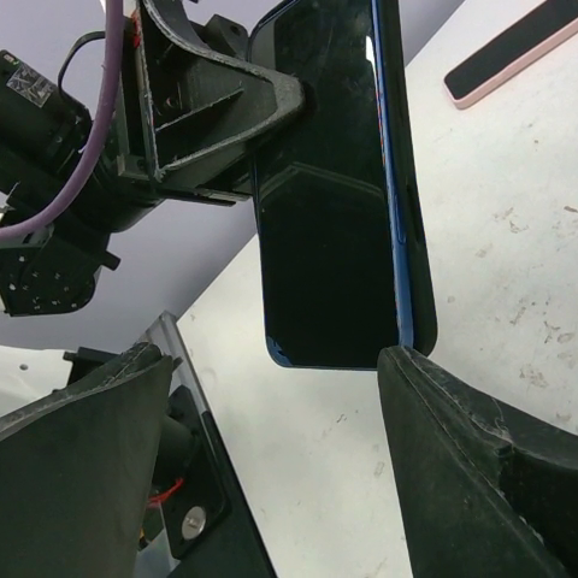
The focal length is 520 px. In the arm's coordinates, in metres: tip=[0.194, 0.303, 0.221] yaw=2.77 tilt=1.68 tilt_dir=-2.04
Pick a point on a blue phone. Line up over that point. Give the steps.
Blue phone: pixel (341, 235)
Where the gripper would land: (567, 573)
Error right in the image ~ 0.019 m, ignoring height (the point only appears left of the landing spot because of the viewpoint)
Error up in the image ~ 0.055 m
Image right, in the arm's axes = (cos(yaw), sin(yaw)) = (cos(2.77), sin(2.77)) = (-0.932, 0.363)
Image up, in the arm's axes = (-sin(yaw), cos(yaw)) = (-0.363, -0.932)
Move = error right * image right + error up * image up = 0.019 * (-0.932, 0.363) + 0.055 * (-0.363, -0.932) = (-0.038, -0.044) m
Target = tip + move = (0.194, 0.303) + (-0.038, -0.044) = (0.156, 0.259) m
Length of the move = sqrt((-0.038)**2 + (-0.044)**2) = 0.058 m
Lined up already (within 0.02 m)? 0.058 >= 0.02, so no
